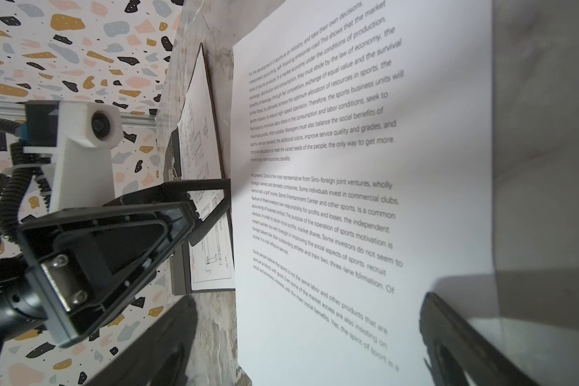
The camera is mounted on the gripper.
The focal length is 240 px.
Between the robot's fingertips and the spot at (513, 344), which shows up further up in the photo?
the robot's fingertips
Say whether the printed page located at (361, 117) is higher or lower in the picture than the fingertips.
higher
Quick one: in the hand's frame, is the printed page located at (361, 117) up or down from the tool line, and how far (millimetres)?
up by 54
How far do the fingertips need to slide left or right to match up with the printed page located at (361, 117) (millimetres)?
right by 27
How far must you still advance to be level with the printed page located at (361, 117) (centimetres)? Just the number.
5.6
